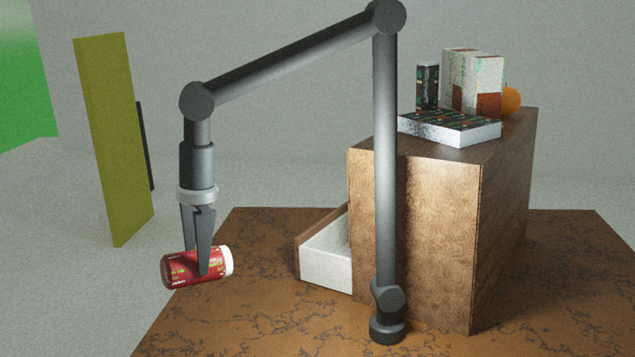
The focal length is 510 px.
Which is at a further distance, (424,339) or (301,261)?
(301,261)

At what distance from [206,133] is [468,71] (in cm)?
62.1

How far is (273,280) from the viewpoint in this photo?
49.52 inches

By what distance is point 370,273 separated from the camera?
3.633 feet

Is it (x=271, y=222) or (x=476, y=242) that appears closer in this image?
(x=476, y=242)

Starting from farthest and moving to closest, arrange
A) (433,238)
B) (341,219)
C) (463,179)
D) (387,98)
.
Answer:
1. (341,219)
2. (433,238)
3. (463,179)
4. (387,98)

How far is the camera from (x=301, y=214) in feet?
5.336

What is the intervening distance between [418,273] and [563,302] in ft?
1.153

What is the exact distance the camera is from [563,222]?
149.5cm

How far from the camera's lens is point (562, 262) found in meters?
1.280

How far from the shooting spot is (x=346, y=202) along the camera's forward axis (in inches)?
55.19

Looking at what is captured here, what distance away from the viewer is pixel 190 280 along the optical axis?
0.879 m

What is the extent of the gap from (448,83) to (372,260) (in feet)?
1.602

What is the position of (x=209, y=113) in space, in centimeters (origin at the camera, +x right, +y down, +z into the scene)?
(-17.0, -10.2, 79.9)

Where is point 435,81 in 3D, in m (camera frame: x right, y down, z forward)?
(0.279, -0.228, 1.201)

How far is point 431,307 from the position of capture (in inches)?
41.24

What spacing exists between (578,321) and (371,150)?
0.560 meters

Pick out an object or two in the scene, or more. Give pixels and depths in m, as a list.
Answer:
- box (472, 81): 1.114 m
- can (426, 85): 1.201 m
- book (450, 127): 1.016 m
- jar (187, 268): 0.872 m
